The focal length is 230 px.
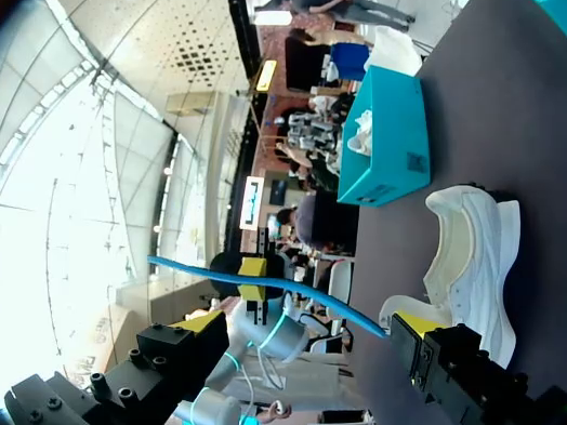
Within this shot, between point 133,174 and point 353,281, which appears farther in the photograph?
point 133,174

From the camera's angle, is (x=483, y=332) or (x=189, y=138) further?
(x=189, y=138)

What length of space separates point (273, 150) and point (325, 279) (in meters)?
6.467

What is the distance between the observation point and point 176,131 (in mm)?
5970

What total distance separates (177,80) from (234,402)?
6733mm

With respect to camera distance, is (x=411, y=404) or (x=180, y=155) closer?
(x=411, y=404)

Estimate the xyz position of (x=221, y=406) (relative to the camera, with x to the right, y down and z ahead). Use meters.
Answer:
(-0.163, 0.442, 0.374)

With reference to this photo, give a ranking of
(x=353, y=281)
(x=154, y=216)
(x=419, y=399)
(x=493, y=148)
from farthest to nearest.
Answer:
(x=154, y=216), (x=353, y=281), (x=419, y=399), (x=493, y=148)

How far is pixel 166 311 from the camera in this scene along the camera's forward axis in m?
5.309

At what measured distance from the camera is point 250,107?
7.044 metres

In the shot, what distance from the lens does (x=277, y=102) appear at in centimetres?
674.1

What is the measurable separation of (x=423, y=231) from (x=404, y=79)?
381 millimetres

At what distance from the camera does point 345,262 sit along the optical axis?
4.793 ft

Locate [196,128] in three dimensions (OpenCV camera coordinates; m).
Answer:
(-2.635, -2.537, 6.155)

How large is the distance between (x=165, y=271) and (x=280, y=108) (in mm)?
6013

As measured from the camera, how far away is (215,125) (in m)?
6.482

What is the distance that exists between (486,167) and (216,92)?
7.119 meters

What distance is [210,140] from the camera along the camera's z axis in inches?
254.29

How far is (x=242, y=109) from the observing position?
7089 mm

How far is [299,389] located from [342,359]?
322mm

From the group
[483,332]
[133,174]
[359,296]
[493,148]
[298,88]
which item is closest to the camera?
[483,332]

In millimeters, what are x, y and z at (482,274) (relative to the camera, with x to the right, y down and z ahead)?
(198, 58, 158)

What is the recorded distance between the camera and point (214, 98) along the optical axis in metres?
5.953
